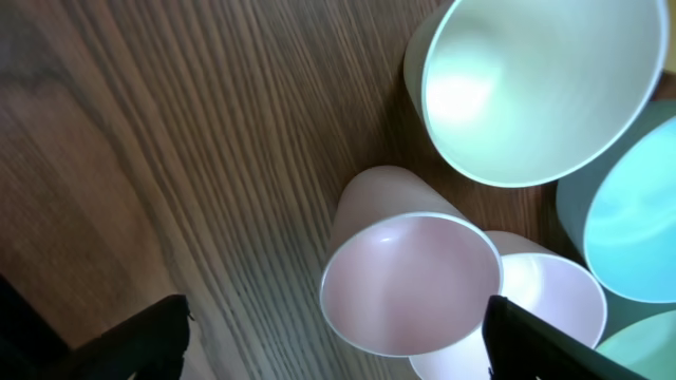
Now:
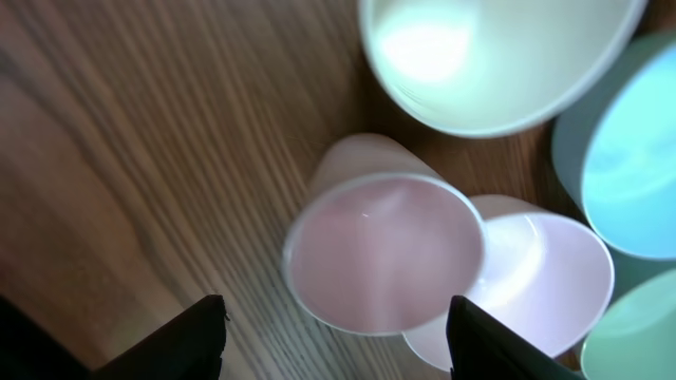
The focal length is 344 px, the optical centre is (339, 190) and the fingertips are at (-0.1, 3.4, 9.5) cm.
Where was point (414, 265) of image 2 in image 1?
[427, 294]
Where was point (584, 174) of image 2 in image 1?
[588, 221]
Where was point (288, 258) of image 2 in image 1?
[323, 280]
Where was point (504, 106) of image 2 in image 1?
[523, 165]
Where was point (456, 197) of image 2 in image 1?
[480, 238]
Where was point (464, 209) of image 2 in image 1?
[485, 249]
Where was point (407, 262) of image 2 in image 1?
[420, 291]
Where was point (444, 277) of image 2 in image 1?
[455, 308]
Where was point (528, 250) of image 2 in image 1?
[528, 286]
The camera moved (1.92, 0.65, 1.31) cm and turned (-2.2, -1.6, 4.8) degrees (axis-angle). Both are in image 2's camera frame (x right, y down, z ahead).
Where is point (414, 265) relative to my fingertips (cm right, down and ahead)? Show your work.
Same point in image 1: (427, 294)
Lens distortion: small
Without the rotation = (427, 294) rotated by (2.2, 1.6, -4.8) degrees = (444, 272)
Parallax in x = 444 − 414 = 30 px
Pixels from centre = 444 − 339 = 105 px
Depth = (focal length × move right − pixels from centre × move ahead) / parallax = (344 × 1.92 − 105 × 1.31) / 30 = (660.48 − 137.55) / 30 = 522.93 / 30 = 17.4 cm
Right of the camera = (x − centre x) × depth / focal length = (414 − 339) × 17.4 / 344 = 3.8 cm
Down from the camera = (y − centre y) × depth / focal length = (265 − 190) × 17.4 / 344 = 3.8 cm
Offset = (right, down, depth) − fingertips = (3.8, 3.8, 17.4) − (-0.1, 3.4, 9.5) = (3.9, 0.4, 7.9) cm
Would closing now pinch that exact spot? no
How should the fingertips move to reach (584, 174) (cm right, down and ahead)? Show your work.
Same point in image 1: (588, 221)
Lens distortion: small
Without the rotation = (588, 221) rotated by (2.2, 1.6, -4.8) degrees = (604, 187)
Parallax in x = 604 − 584 = 20 px
Pixels from centre = 604 − 339 = 265 px
Depth = (focal length × move right − pixels from centre × move ahead) / parallax = (344 × 1.92 − 265 × 1.31) / 20 = (660.48 − 347.15) / 20 = 313.33 / 20 = 15.7 cm
Right of the camera ≈ 11.4 cm
Down from the camera ≈ -0.7 cm
Offset = (right, down, depth) − fingertips = (11.4, -0.7, 15.7) − (-0.1, 3.4, 9.5) = (11.5, -4.1, 6.2) cm
Would closing now pinch that exact spot? no
